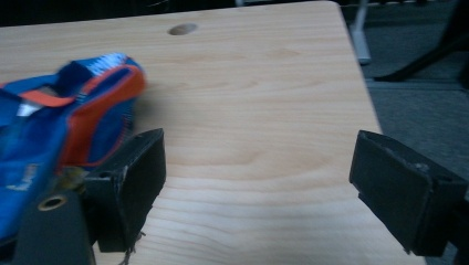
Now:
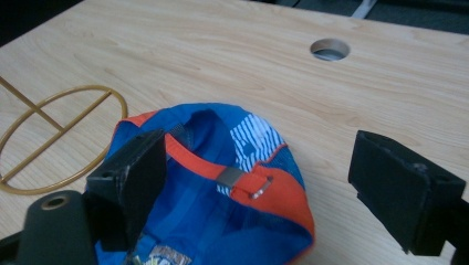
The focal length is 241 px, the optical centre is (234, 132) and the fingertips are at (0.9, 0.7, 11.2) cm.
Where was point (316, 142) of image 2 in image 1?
[174, 76]
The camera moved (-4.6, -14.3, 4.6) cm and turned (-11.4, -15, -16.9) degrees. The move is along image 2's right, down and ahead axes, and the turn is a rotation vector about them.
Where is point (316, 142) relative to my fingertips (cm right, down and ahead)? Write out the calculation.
In image 1: (174, 76)
Lens distortion: small
Without the rotation = (174, 76) rotated by (11.4, 15, 16.9) degrees = (263, 18)
Shift in y = 18 - 142 = -124 px
Pixels from centre = 18 - 132 = -114 px
Depth = (focal length * move down - pixels from centre * move ahead) / shift = (241 * (-14.3) - (-114) * 4.6) / (-124) = (-3446.3 - (-524.4)) / (-124) = -2921.9 / (-124) = 23.6 cm
Right of the camera = (x - centre x) * depth / focal length = (316 - 234) * 23.6 / 241 = 8.0 cm
Down from the camera = (y - centre y) * depth / focal length = (142 - 132) * 23.6 / 241 = 1.0 cm
From the fingertips = (right, down, depth) - fingertips = (8.0, 1.0, 23.6) - (0.9, 0.7, 11.2) = (7.1, 0.3, 12.4) cm
Between the fingers? no
